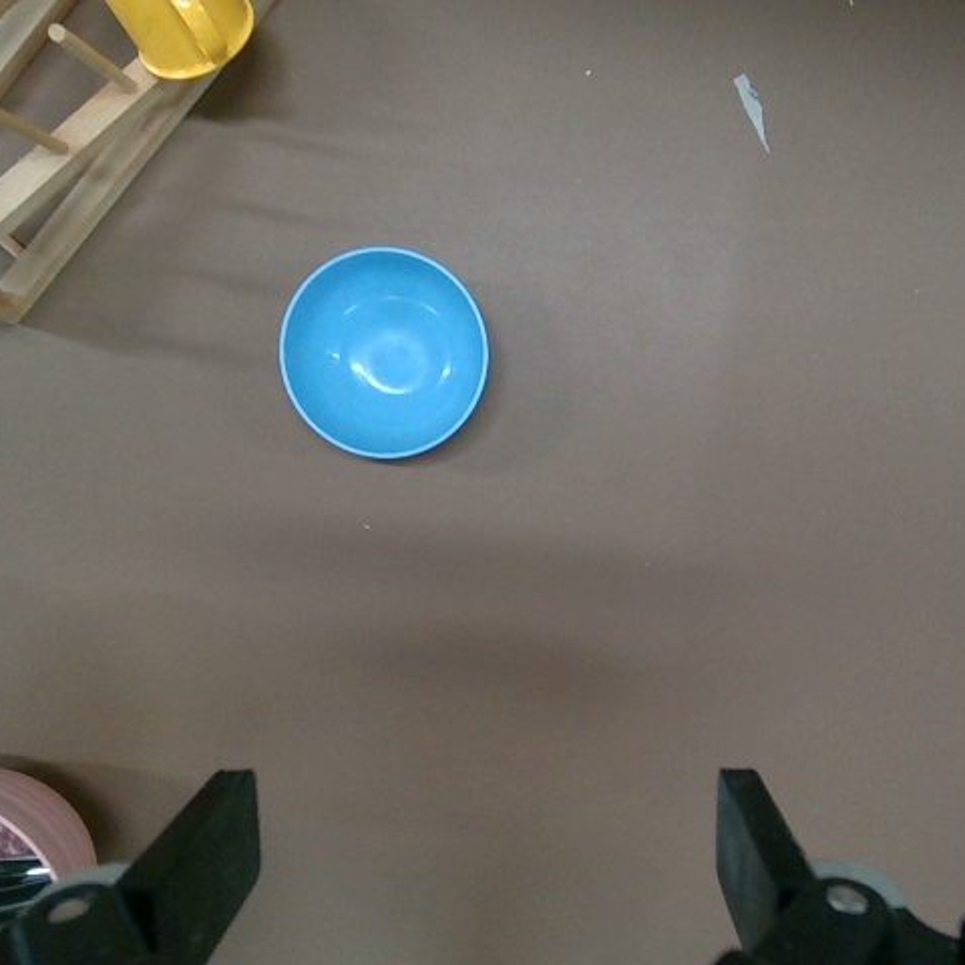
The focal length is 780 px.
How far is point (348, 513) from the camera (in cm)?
56.8
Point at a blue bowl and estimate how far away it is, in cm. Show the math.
Pixel: (382, 346)
Edge pixels: (383, 248), (383, 457)
Apparent size = 457 - 248 = 209 px
True size ≈ 13.7 cm
Depth = focal length × true size / apparent size = 780 × 13.7 / 209 = 51.1 cm
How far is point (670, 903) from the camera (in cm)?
61.0
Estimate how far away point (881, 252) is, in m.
0.549
